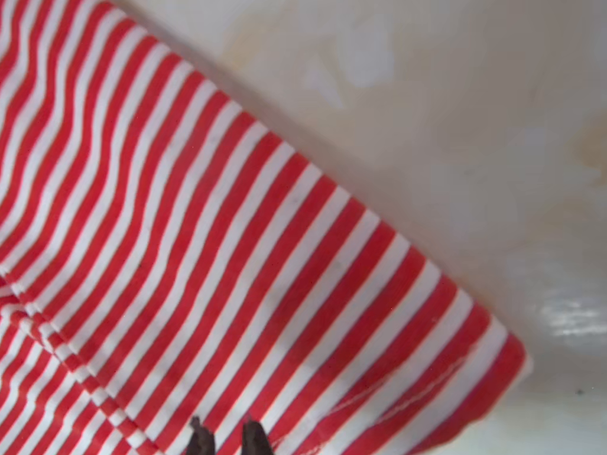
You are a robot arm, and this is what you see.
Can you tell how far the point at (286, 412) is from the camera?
13 centimeters
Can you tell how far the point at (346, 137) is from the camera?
11 centimeters
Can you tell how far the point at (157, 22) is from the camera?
11 centimeters
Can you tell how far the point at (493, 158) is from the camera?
11 centimeters
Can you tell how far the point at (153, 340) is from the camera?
13 centimeters
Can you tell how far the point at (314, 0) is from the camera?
11 centimeters
